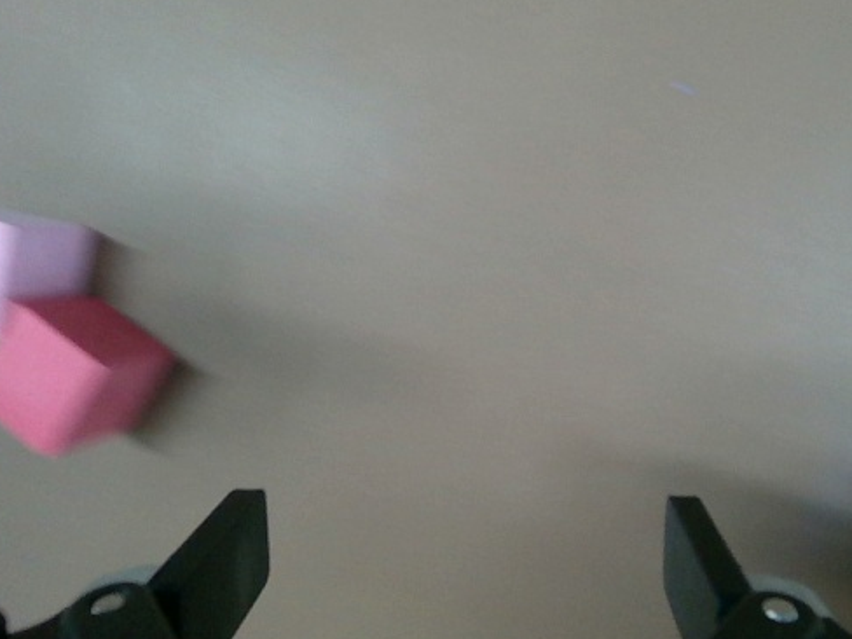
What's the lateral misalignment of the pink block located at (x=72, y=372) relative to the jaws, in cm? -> left 22
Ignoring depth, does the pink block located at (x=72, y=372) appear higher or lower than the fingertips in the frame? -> higher
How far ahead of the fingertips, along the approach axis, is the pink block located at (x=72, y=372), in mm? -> 184
